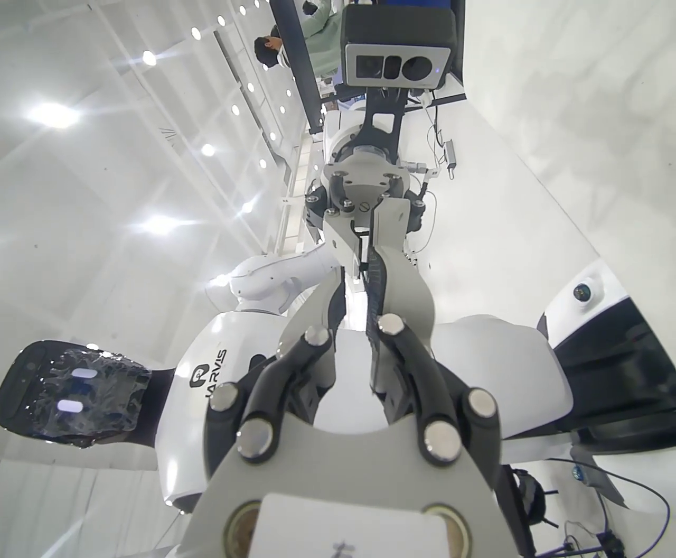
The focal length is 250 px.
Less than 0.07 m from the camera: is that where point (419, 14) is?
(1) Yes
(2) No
(2)
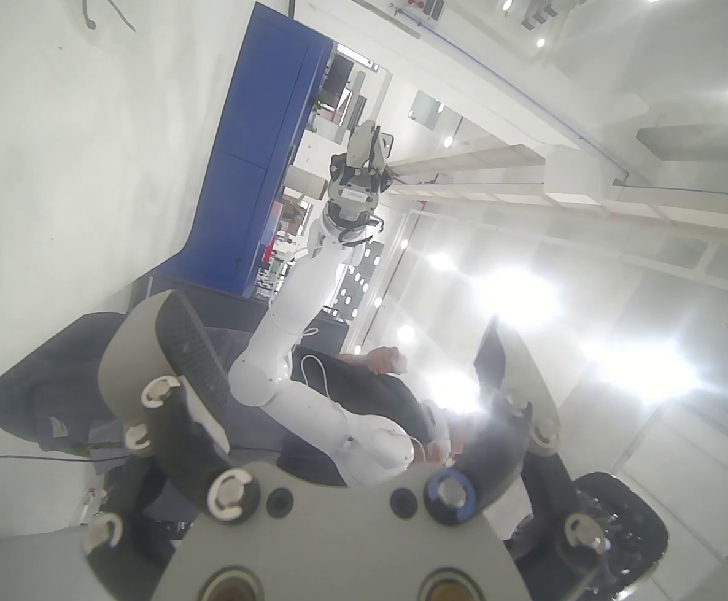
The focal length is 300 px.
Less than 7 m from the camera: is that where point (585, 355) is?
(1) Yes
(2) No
(1)
